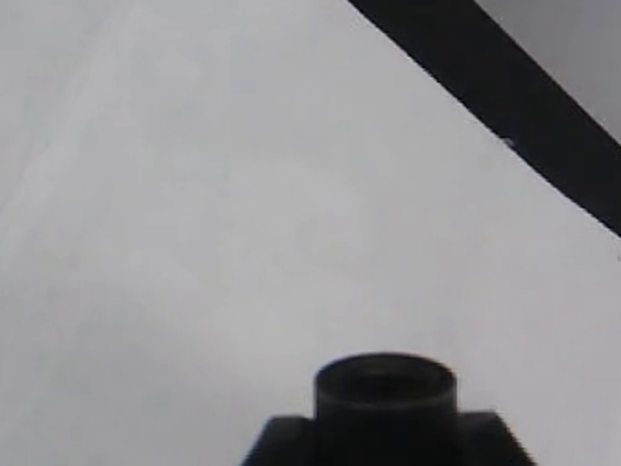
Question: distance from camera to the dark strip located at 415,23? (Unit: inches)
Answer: About 19.2 inches.

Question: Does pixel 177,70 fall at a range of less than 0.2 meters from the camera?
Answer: Nope.

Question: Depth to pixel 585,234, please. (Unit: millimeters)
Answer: Estimated at 553 millimeters.

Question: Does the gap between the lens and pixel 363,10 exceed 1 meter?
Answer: Nope.

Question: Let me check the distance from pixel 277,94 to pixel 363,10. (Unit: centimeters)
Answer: roughly 7.5 centimeters

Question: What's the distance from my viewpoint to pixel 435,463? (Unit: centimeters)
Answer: It's about 11.0 centimeters away.

